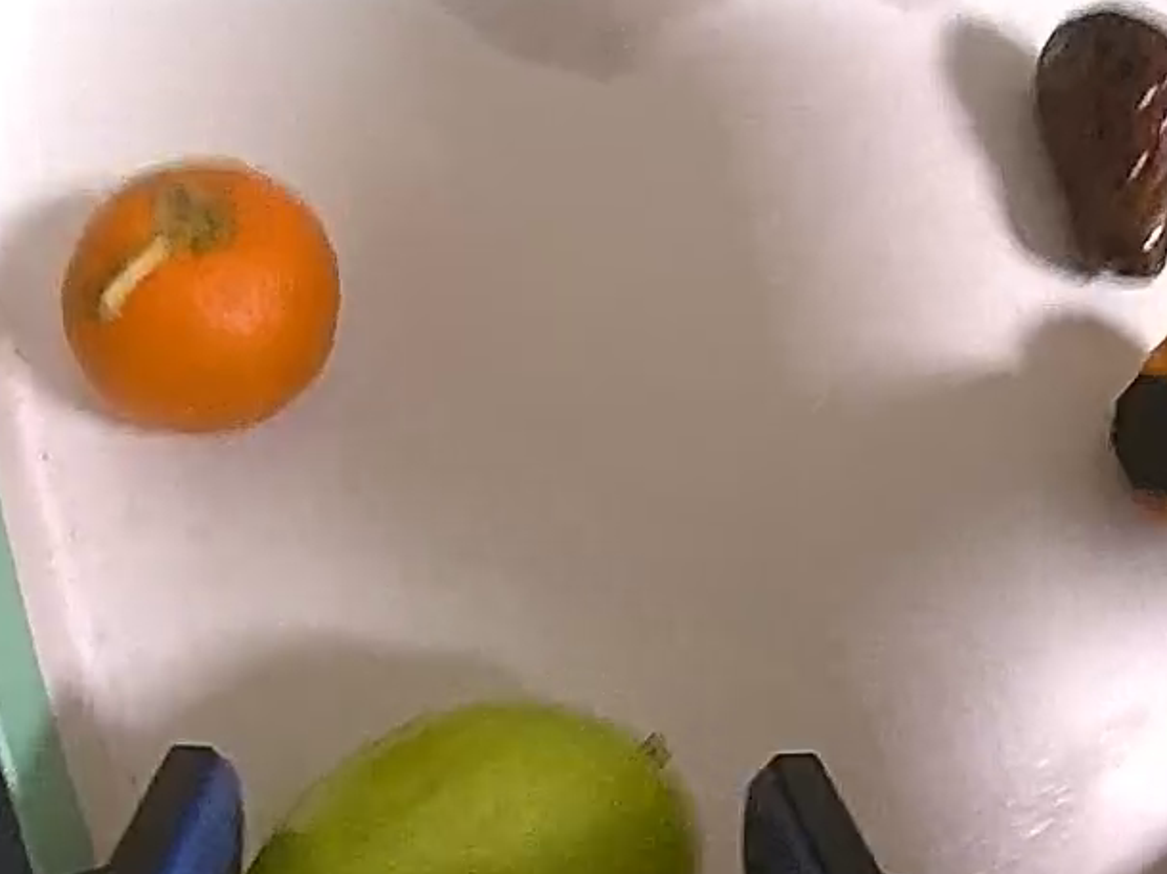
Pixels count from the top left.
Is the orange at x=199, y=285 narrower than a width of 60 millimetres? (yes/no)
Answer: Yes.
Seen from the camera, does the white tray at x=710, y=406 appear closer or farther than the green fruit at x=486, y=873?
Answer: farther
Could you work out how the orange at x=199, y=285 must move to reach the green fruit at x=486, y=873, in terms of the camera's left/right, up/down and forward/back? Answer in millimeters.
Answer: 33 right, 59 down, 30 back
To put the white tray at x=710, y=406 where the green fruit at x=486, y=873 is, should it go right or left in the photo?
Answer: left
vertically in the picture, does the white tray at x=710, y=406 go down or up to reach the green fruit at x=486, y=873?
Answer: down
